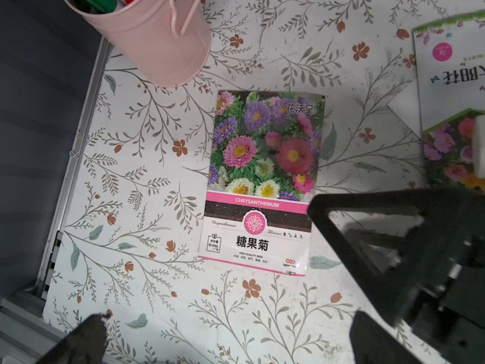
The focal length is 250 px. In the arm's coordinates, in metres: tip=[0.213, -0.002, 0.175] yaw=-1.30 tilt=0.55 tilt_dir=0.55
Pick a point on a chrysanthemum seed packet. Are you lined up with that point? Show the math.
Chrysanthemum seed packet: at (262, 184)
Going straight down, the gripper lands at: (249, 246)
Gap right in the image ≈ 0.015 m
Gap up in the image ≈ 0.061 m
Image right, in the arm's axes = (cos(yaw), sin(yaw)) = (cos(-1.30), sin(-1.30)) = (0.267, -0.964)
Image up, in the arm's axes = (-sin(yaw), cos(yaw)) = (0.964, 0.267)
Move = gap right * image right + gap up * image up = 0.015 * (0.267, -0.964) + 0.061 * (0.964, 0.267) = (0.063, 0.002) m
New position = tip + move = (0.213, -0.002) + (0.063, 0.002) = (0.276, 0.000) m
Distance to move = sqrt(0.063^2 + 0.002^2) = 0.063 m
Lined up (within 0.02 m)? 0.063 >= 0.02, so no
